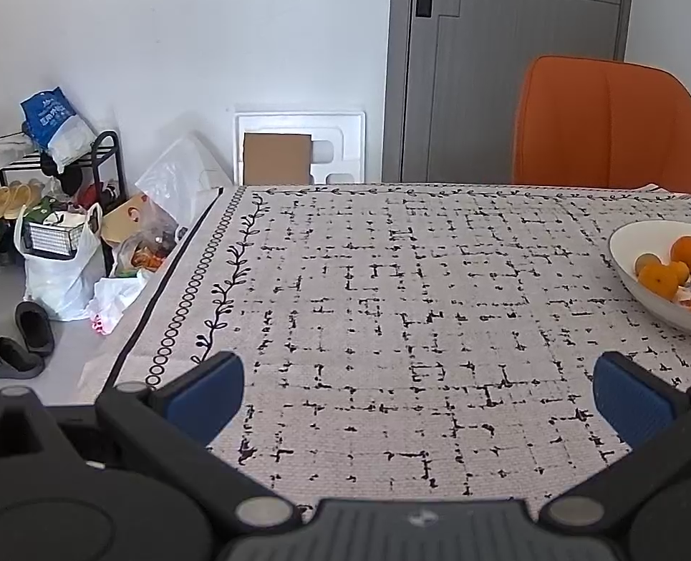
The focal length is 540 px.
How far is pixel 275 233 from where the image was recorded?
562mm

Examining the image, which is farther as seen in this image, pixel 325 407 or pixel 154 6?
pixel 154 6

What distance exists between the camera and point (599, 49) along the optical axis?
1667 millimetres

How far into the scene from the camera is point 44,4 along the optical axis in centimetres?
158.3

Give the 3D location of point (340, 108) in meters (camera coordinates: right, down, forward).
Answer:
(-0.026, -0.604, 1.816)

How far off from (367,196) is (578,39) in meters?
1.494

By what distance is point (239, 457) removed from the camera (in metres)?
0.305

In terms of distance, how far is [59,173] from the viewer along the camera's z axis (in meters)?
1.689

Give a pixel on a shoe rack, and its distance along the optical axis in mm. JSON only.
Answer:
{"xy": [101, 155], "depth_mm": 1773}

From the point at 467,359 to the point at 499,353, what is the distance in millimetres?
26

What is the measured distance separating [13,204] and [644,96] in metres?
2.066

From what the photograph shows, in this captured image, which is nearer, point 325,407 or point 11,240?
point 325,407

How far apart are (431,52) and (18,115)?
1654mm

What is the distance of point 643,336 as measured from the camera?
1.295 feet

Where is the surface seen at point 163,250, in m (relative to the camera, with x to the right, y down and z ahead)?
(-0.644, -0.096, 1.805)

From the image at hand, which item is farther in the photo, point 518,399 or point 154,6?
point 154,6

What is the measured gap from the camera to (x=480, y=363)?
0.382 meters

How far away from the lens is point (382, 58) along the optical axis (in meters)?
1.724
